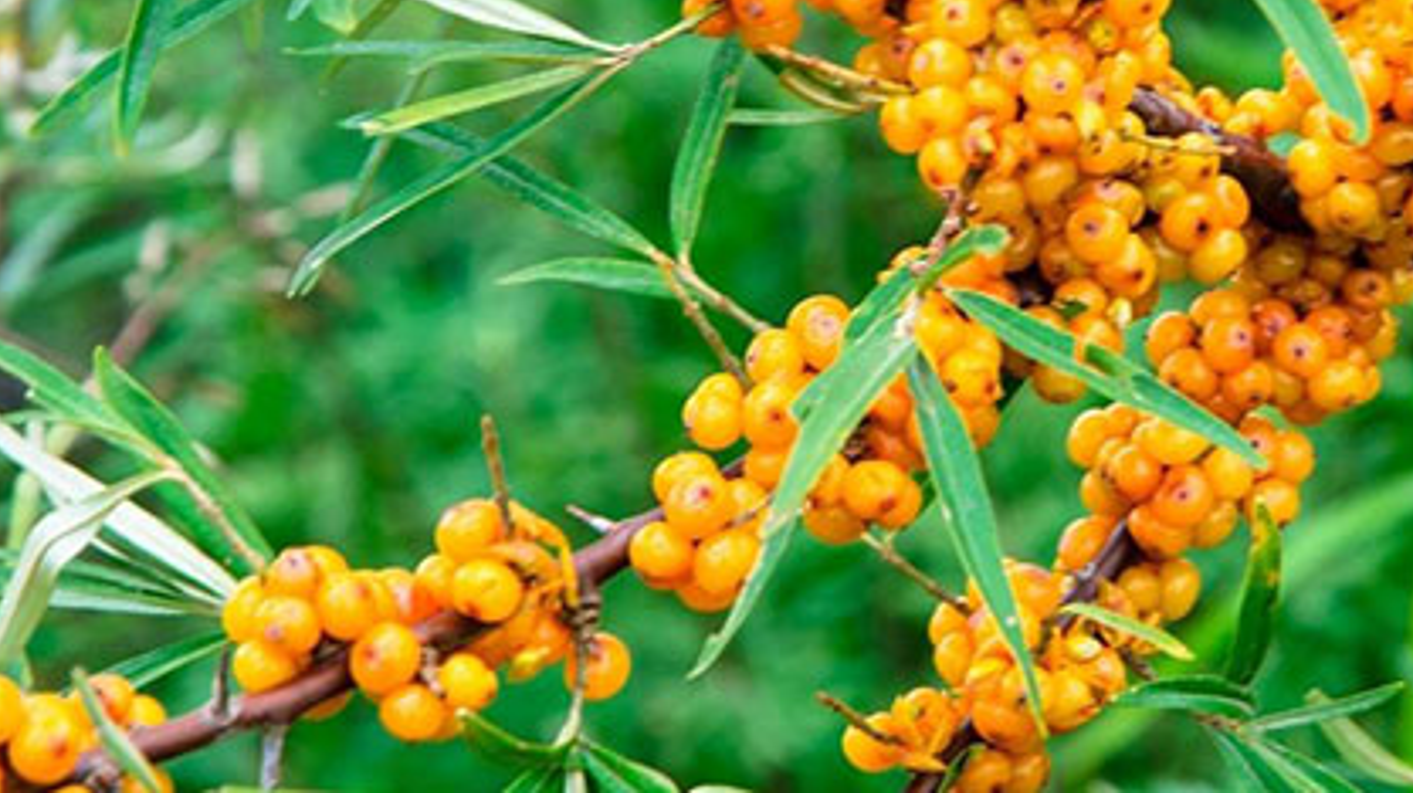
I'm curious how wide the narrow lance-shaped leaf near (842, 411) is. 0.7 centimeters
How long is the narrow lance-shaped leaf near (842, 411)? 5.7 centimeters
